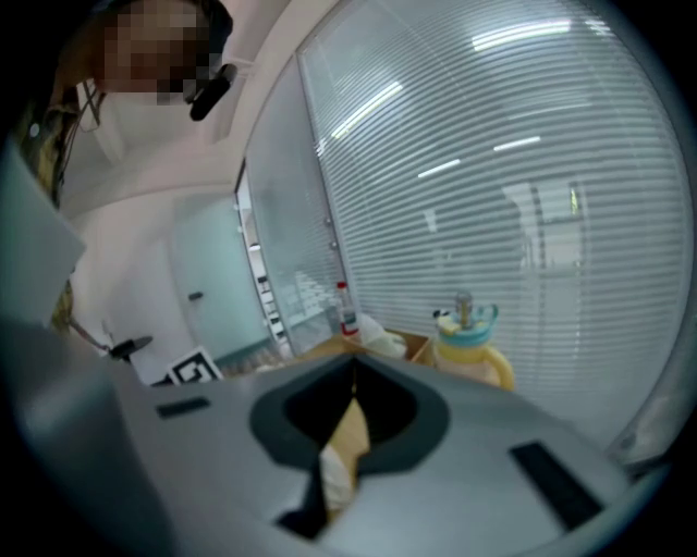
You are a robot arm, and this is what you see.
### How much distance separates the camera from pixel (271, 181) in millimeters?
about 999 mm

### what depth is pixel (391, 347) at
[millimeters]
about 390 mm

### Calculate the distance from pixel (235, 327) to pixel (271, 181). [millimeters]
about 1979 mm

### Checking: how far is pixel (471, 238) from pixel (292, 333) in millimeters?
about 1459 mm

### Estimate the distance between the camera and pixel (235, 327). [millimeters]
about 1950 mm

### Which sits in front relative to the camera, pixel (338, 165) or pixel (292, 333)?
pixel (338, 165)

### Please report the distance between the lens and pixel (471, 238). [millimeters]
about 331 mm

### How far does the camera sit from pixel (441, 171) in millimeters?
about 334 mm

